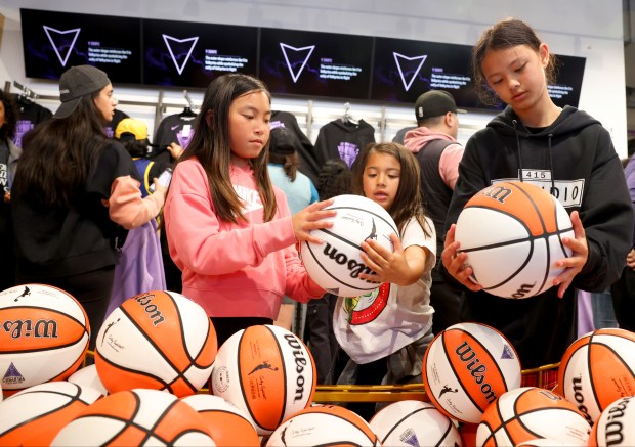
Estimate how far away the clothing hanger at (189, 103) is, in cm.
670.3
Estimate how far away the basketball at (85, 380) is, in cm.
197.4
